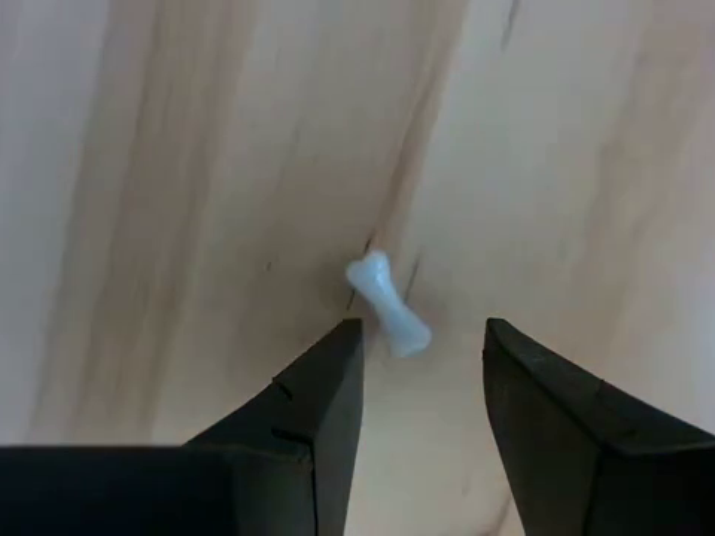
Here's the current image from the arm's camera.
I'm teleoperating. How do I nudge the gripper in its own frame to get to the small white bone-shaped trinket, in cm? Answer in JSON. Positive means left and up and forward.
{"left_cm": 1.0, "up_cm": 0.8, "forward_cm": 0.6}
